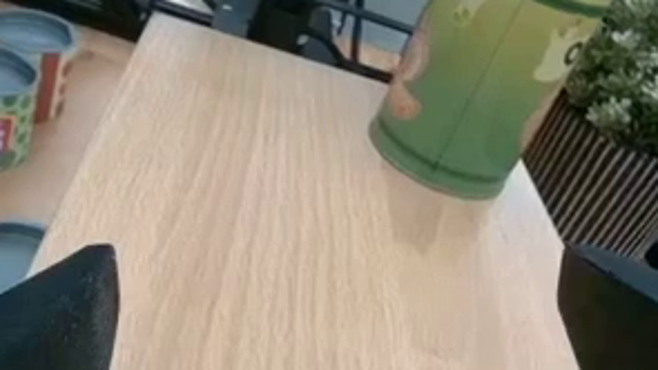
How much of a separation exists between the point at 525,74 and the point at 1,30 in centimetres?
36.3

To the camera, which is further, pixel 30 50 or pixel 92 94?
pixel 92 94

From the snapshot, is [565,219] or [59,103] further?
[565,219]

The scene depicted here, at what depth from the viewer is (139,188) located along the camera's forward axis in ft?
0.780

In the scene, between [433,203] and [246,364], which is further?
[433,203]

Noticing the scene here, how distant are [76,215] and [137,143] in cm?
4.8

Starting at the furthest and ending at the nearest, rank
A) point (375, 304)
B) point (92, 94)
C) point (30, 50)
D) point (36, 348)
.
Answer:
point (92, 94) → point (30, 50) → point (375, 304) → point (36, 348)

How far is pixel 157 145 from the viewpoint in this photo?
0.861 ft

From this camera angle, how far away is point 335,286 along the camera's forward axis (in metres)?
0.235

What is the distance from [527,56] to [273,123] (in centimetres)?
10.7

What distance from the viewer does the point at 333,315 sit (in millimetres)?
223

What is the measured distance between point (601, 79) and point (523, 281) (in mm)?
302

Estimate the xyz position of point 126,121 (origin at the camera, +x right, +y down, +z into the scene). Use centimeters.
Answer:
(-7.7, -2.4, 26.7)

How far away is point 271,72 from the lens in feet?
1.147

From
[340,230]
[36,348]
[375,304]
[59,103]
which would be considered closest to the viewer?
[36,348]

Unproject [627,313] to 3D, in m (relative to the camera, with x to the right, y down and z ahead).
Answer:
(0.037, 0.016, 0.093)

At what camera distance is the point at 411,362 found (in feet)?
0.721

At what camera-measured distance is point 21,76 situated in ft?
1.453

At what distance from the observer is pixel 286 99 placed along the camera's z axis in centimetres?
33.2

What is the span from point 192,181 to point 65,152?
26.4 cm

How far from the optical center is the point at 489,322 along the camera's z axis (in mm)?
251

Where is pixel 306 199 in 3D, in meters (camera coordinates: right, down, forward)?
(-0.009, 0.005, 0.271)

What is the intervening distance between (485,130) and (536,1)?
0.055 metres
